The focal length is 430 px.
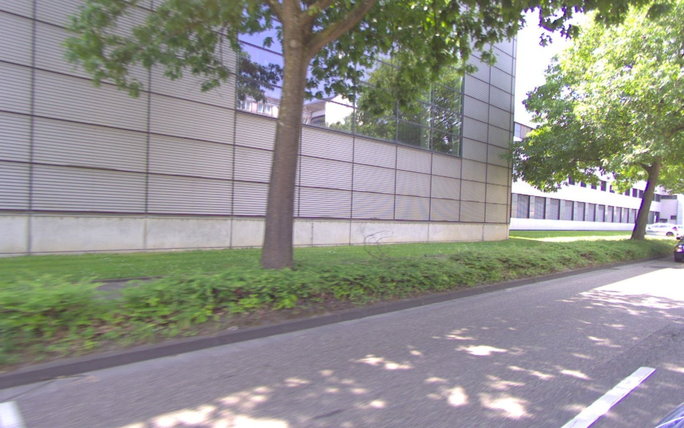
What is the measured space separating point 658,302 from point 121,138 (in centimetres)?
1281

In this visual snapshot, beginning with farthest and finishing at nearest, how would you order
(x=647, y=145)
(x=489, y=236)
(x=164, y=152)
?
(x=489, y=236) → (x=647, y=145) → (x=164, y=152)

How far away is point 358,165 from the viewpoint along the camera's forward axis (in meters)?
17.8

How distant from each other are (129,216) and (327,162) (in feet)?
24.7

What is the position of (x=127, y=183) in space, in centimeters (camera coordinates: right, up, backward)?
(-588, 80, -1146)

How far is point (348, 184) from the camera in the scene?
17.4m

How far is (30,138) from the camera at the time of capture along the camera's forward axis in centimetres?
992

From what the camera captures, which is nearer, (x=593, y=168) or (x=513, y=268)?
(x=513, y=268)

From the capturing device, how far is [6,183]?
31.5 feet

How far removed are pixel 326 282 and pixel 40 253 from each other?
7.85 m

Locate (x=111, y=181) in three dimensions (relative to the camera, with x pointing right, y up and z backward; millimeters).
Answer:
(-6175, 848, -11202)

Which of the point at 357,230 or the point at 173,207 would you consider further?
the point at 357,230

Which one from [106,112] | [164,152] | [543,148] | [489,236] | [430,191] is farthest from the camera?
[489,236]

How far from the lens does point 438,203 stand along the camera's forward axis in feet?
71.4

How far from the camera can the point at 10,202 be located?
965cm

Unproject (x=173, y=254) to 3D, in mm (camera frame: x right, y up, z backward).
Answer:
(-4553, -1043, -11329)

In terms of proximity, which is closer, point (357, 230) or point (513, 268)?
point (513, 268)

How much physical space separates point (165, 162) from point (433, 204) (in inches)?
528

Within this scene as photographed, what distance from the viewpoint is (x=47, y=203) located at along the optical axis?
10183 millimetres

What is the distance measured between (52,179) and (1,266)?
2.86 meters

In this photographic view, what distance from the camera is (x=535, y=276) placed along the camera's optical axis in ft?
36.0

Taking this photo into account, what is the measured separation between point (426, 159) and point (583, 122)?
6628mm

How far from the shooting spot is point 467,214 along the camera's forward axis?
23.8 metres
